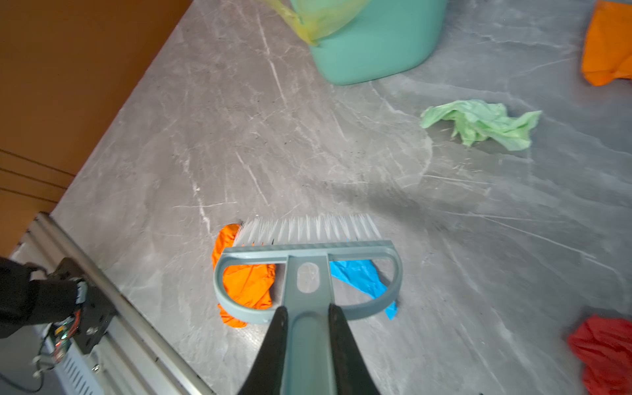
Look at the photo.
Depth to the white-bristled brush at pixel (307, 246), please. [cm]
The camera is 11.9 cm from the white-bristled brush at pixel (307, 246).
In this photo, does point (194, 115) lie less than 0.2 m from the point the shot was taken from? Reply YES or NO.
NO
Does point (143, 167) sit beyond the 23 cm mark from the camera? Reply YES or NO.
YES
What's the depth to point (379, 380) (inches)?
8.7 in from the camera.
